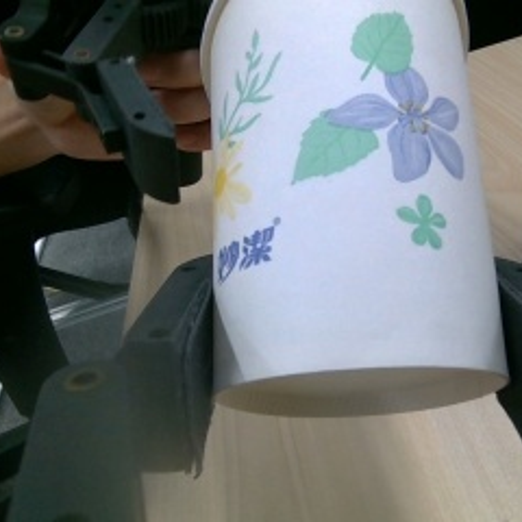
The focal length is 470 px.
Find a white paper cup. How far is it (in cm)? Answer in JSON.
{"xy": [357, 316], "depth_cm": 6.1}
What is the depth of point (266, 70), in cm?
7.2
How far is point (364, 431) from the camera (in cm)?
19.3
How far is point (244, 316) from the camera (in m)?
0.067
